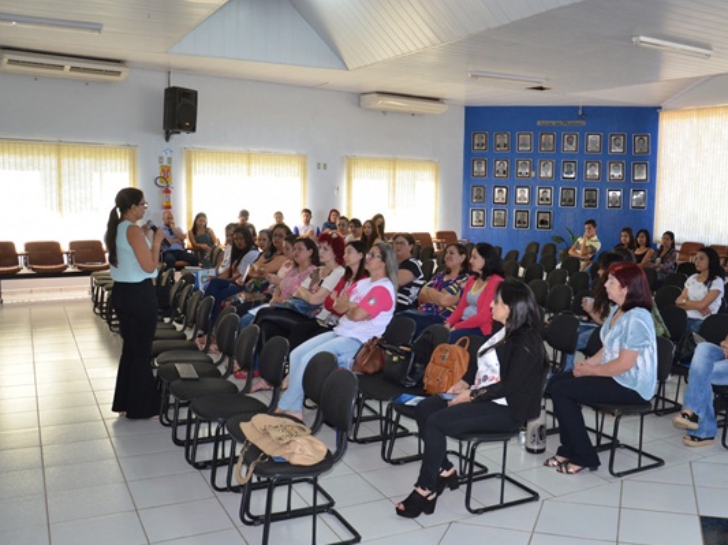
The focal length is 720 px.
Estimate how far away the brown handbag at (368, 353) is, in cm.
498.0
